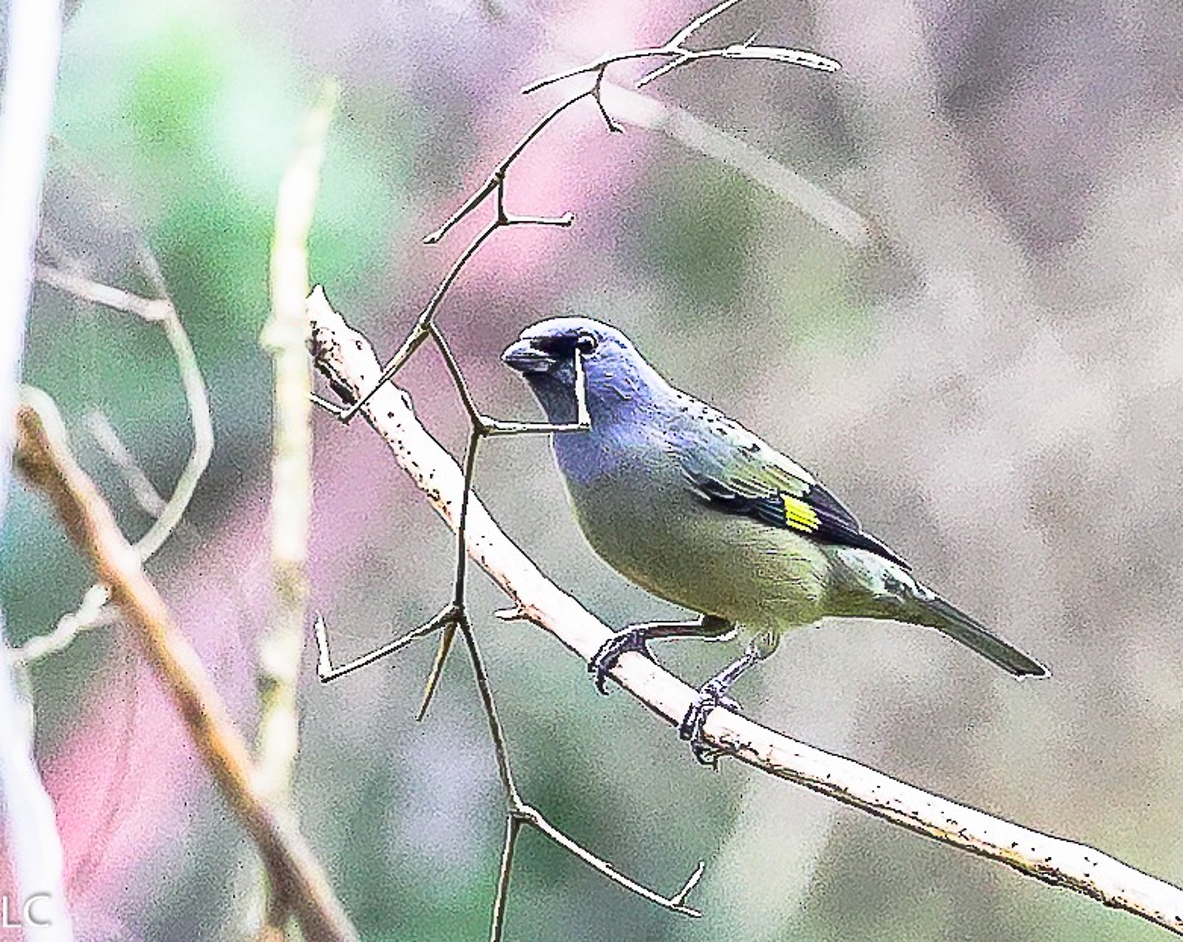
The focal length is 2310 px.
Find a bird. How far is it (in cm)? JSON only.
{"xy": [711, 517], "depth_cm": 47.7}
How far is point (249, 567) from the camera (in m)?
0.527
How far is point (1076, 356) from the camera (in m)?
0.574
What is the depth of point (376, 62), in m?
0.543
